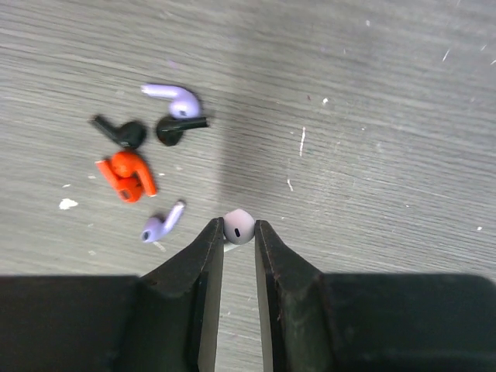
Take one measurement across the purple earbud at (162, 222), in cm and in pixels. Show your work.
Actual size ~ 3.0 cm
Edges: (142, 237), (183, 209)
Size in the image = sqrt((183 - 142)**2 + (237 - 209)**2) = 50 px
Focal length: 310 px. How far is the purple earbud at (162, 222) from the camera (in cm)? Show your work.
Depth = focal length * actual size / size in the image = 310 * 3.0 / 50 = 18.6 cm
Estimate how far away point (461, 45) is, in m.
0.15
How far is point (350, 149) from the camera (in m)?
0.17
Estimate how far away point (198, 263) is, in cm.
9.0
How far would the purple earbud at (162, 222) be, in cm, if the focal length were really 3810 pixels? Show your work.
Depth = focal length * actual size / size in the image = 3810 * 3.0 / 50 = 228.6 cm
